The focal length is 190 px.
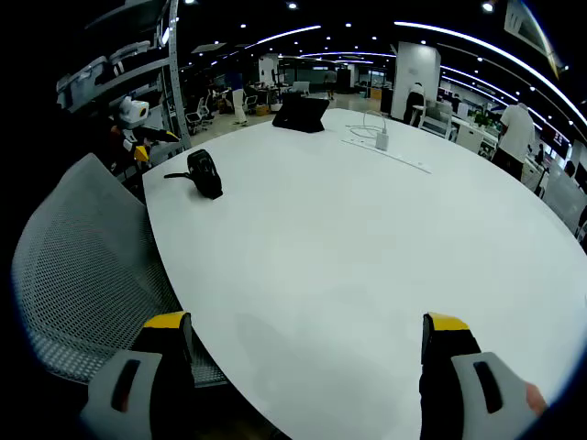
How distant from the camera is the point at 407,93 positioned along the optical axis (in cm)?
361.8

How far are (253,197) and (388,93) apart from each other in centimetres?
565.9

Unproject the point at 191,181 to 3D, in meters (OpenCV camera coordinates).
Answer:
(-0.278, -0.112, 0.429)

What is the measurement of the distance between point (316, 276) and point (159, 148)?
1233 millimetres

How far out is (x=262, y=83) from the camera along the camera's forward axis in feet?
13.68

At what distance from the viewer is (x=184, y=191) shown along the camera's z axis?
0.40 metres

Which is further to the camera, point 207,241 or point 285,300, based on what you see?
point 207,241

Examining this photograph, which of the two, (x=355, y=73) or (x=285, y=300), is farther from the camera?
(x=355, y=73)

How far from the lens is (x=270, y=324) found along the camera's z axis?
18.8 cm

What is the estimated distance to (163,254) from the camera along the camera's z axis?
0.26m

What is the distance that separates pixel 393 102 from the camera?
403.9cm

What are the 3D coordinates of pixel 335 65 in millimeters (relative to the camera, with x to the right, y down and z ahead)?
(1135, -5266, 4753)

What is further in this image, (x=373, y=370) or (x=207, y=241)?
(x=207, y=241)

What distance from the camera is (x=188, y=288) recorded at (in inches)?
8.50

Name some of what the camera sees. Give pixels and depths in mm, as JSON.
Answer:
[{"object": "tape measure", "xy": [204, 173], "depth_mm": 332}]

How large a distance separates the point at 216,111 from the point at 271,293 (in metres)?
6.18

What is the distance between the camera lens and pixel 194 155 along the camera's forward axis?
1.085ft

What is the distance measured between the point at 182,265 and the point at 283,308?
16.3 cm
